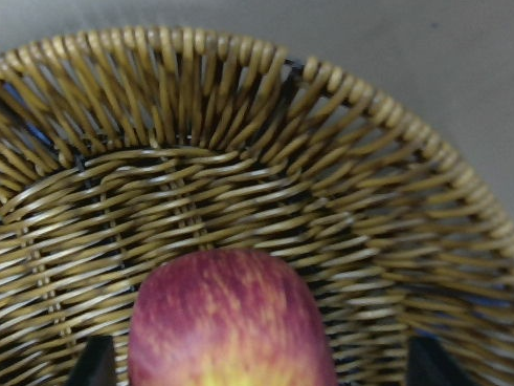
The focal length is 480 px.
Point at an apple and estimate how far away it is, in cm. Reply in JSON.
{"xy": [229, 360], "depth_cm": 11.8}
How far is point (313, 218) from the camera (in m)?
0.177
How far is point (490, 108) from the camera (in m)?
0.170
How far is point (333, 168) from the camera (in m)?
0.171
